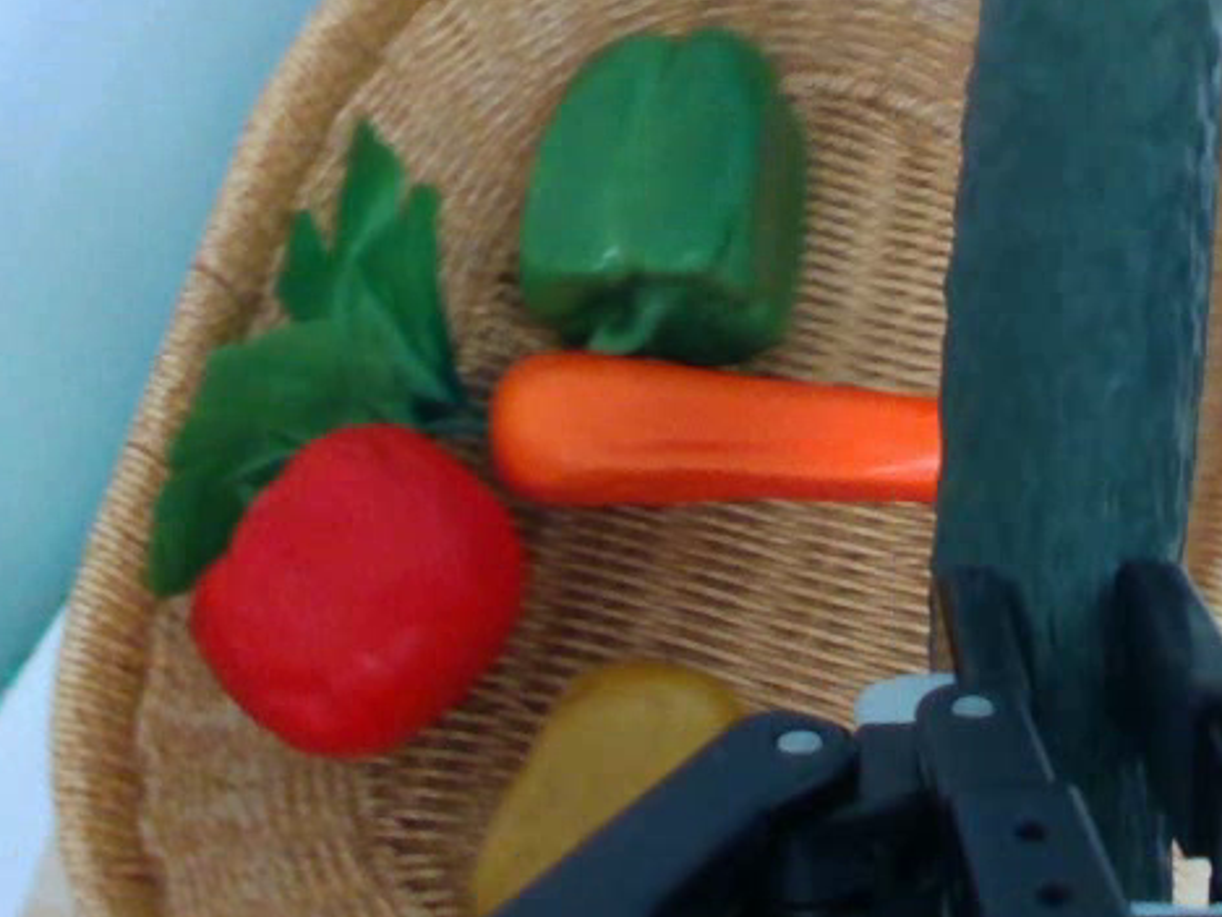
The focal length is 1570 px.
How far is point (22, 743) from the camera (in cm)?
44.6
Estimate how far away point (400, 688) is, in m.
0.378
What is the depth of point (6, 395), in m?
0.491
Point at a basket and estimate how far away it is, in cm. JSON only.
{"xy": [212, 900], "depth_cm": 39.1}
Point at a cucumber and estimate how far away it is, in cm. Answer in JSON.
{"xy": [1087, 299], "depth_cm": 18.9}
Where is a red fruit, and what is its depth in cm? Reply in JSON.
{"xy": [356, 586], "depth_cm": 37.3}
